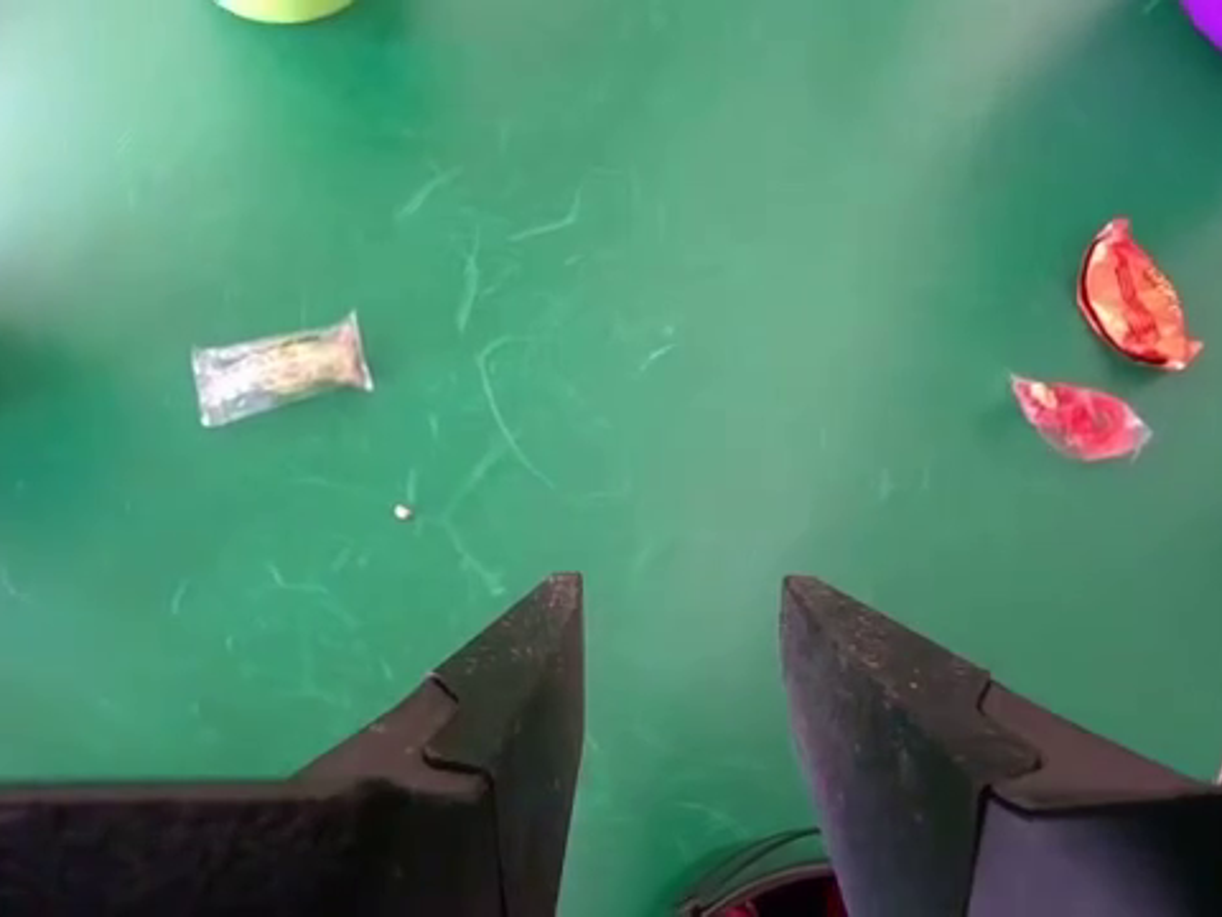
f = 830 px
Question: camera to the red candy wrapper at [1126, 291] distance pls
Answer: 38.9 cm

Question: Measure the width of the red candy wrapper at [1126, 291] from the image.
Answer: 4.0 cm

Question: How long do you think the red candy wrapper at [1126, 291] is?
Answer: 6.9 cm

